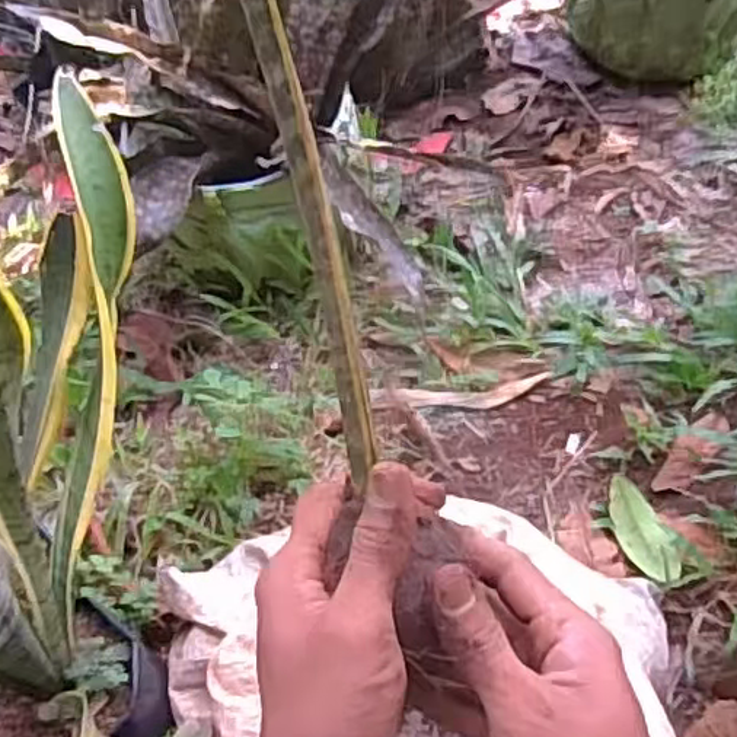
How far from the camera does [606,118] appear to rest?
1.441 meters

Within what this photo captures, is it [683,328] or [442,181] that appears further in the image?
[442,181]

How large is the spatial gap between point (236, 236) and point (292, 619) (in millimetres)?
808

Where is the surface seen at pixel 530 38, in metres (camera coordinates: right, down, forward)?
(0.293, -0.600, 1.597)

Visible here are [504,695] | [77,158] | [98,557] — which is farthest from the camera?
[98,557]

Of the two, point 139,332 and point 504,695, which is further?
point 139,332

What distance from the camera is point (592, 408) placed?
3.425 ft

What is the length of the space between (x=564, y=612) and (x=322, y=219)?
165 mm

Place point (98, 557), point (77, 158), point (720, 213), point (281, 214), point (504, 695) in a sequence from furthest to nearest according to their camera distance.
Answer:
point (720, 213), point (281, 214), point (98, 557), point (77, 158), point (504, 695)

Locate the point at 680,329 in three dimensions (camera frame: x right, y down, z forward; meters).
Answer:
(0.394, -0.050, 1.122)

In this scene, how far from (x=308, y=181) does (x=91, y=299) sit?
358 millimetres

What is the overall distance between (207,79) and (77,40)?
0.146 metres

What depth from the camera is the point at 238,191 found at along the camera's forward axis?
102.4cm

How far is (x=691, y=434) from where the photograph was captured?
998mm

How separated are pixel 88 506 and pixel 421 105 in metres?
0.972

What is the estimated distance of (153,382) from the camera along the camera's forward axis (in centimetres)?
106.0

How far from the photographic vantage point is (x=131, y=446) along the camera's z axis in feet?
3.191

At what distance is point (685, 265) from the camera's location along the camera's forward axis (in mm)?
1174

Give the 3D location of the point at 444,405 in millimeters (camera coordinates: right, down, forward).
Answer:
(89, 43, 1043)

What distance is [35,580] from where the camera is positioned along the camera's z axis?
24.48 inches

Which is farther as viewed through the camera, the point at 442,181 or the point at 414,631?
the point at 442,181

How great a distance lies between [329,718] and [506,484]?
72.5cm

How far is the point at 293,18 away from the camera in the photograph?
3.412ft
